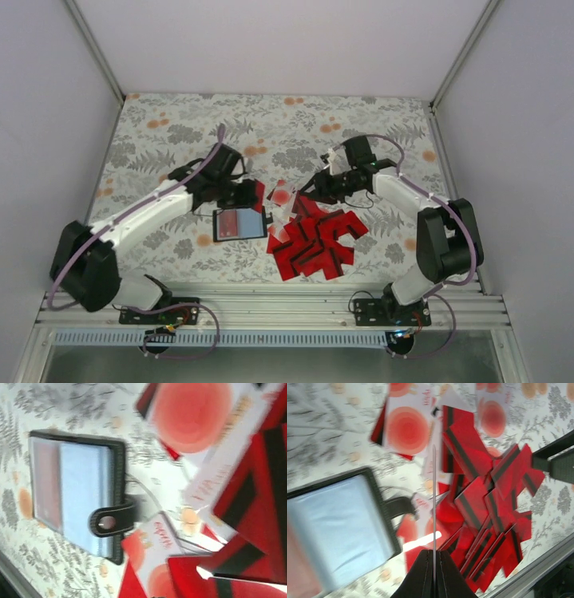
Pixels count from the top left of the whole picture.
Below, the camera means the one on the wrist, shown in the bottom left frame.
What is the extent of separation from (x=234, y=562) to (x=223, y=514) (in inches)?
1.09

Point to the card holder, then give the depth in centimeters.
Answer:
(76,493), 27.2 centimeters

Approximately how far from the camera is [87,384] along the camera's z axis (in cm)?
25.6

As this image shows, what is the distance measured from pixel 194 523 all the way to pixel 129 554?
0.069 meters

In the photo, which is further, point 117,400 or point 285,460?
point 117,400

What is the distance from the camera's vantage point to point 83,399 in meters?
0.263

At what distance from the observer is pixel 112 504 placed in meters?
0.247

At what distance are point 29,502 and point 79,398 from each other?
16.6cm

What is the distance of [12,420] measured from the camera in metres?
0.367

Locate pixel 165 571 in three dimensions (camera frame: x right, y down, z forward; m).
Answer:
(0.015, 0.059, 0.223)

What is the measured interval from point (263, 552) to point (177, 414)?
0.095 meters

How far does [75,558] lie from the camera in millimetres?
314

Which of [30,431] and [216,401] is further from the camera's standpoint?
[30,431]

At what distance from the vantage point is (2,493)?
431 millimetres

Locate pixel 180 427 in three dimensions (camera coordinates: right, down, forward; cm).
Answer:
(2.2, -3.9, 19.9)

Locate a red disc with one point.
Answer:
[193, 403]

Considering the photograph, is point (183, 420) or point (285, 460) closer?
point (285, 460)

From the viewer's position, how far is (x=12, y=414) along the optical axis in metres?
0.364

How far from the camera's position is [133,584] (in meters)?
0.253
